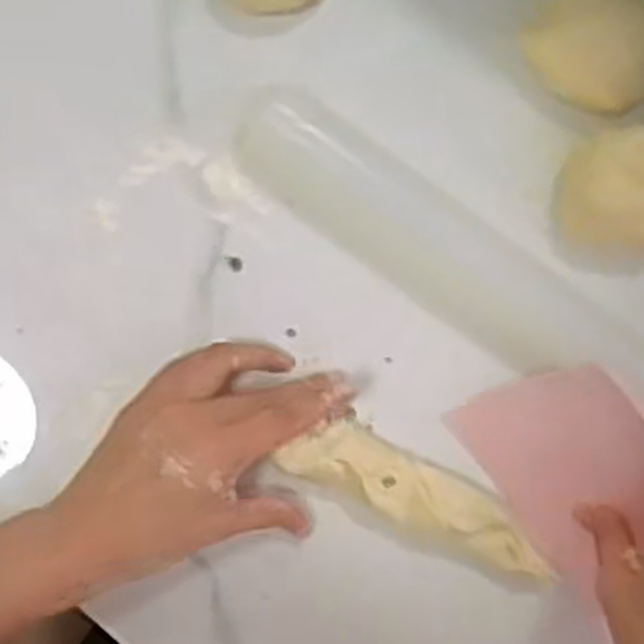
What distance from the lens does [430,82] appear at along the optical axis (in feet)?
1.94

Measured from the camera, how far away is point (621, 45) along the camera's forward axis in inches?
21.26

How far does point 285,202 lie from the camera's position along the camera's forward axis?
1.801 ft

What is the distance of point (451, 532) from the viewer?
0.52 m

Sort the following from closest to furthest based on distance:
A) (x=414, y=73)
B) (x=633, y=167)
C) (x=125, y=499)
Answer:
(x=125, y=499) → (x=633, y=167) → (x=414, y=73)

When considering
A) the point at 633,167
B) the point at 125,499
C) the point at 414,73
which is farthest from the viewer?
the point at 414,73

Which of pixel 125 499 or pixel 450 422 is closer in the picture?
pixel 125 499

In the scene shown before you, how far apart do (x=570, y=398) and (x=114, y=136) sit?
0.858 ft

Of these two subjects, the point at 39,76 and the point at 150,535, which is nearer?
the point at 150,535

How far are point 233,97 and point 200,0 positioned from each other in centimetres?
5.2

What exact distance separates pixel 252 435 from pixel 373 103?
21.4cm

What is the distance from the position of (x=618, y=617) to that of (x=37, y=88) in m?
0.38

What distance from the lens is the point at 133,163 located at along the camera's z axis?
0.55 metres

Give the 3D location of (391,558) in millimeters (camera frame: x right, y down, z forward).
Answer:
(35, 121, 552)

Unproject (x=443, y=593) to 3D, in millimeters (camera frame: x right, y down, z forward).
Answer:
(61, 139, 552)

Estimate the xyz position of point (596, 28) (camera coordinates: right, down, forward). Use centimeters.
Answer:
(13.6, -14.6, 53.9)

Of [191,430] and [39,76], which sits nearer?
[191,430]

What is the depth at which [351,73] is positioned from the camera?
1.925 feet

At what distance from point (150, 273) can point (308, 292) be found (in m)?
0.08

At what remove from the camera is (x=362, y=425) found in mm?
544

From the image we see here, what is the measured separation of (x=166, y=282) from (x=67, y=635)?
0.21m

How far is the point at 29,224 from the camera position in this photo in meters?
0.56

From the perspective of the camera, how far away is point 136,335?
1.804 ft
